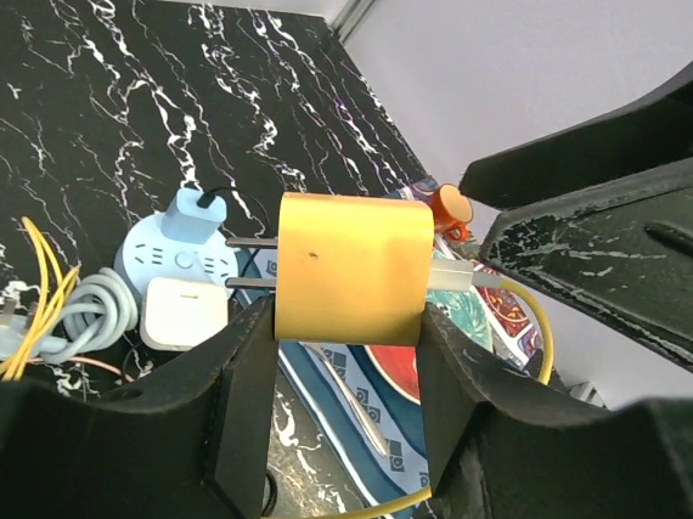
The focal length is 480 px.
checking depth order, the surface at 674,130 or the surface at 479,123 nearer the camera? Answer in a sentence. Depth-wise, of the surface at 674,130 and the surface at 479,123, the nearer is the surface at 674,130.
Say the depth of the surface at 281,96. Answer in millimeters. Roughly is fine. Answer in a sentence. The scene depth at the surface at 281,96 is 639 millimeters.
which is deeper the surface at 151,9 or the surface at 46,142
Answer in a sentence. From the camera's viewpoint, the farther of the surface at 151,9 and the surface at 46,142 is the surface at 151,9.
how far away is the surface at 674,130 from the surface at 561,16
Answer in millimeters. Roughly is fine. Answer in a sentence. The distance of the surface at 561,16 from the surface at 674,130 is about 561 millimeters.
